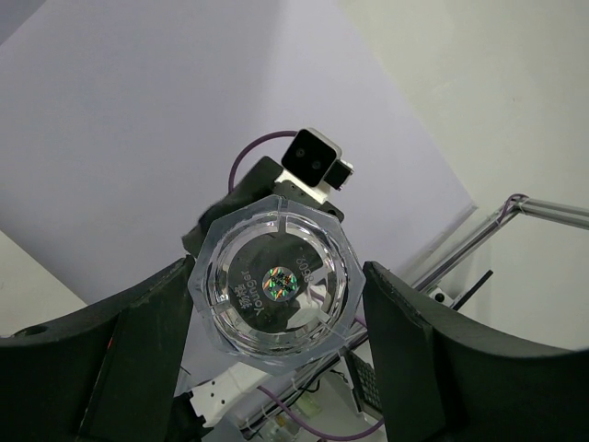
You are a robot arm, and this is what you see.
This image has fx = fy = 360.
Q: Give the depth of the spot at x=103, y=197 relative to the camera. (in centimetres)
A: About 80.3 centimetres.
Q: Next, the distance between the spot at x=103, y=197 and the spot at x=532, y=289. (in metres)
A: About 1.224 metres.
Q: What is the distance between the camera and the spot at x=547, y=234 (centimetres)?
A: About 106.4 centimetres.
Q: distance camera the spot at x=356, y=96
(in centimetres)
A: About 83.1 centimetres.
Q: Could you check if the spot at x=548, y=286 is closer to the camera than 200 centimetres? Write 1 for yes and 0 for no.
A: 1
